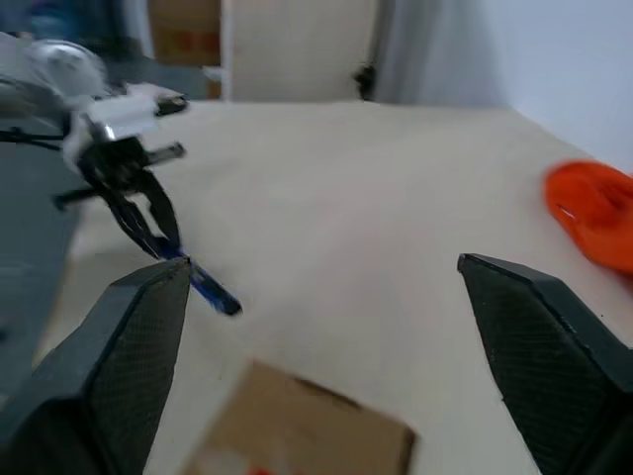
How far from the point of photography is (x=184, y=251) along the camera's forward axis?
36.5 centimetres

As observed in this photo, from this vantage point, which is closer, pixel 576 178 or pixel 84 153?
pixel 84 153

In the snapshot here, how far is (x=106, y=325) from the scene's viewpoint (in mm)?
65

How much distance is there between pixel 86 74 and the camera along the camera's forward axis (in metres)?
0.293

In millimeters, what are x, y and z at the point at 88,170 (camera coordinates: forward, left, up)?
(285, 162, 48)

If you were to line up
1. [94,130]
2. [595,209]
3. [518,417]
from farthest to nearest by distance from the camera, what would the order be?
1. [595,209]
2. [94,130]
3. [518,417]

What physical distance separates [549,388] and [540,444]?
12 millimetres

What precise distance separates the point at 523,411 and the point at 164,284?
0.077 m

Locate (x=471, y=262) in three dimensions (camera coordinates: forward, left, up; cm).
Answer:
(10.0, -4.2, -0.7)

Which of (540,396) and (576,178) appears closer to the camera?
(540,396)

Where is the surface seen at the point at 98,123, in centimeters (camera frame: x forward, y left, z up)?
(26.1, 14.1, 7.6)

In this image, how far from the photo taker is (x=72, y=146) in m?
0.280

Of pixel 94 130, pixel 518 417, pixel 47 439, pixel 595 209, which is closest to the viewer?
pixel 47 439

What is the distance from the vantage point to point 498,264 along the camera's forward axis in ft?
0.291

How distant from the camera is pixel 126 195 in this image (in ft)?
1.005

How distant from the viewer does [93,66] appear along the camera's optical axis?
29.8cm

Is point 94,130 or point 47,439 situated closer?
point 47,439

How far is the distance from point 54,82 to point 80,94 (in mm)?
17

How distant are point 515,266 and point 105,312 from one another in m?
0.084

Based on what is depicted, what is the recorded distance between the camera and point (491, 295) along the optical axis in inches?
3.49

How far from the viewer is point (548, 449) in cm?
6.8

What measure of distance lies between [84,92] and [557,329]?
34.0cm
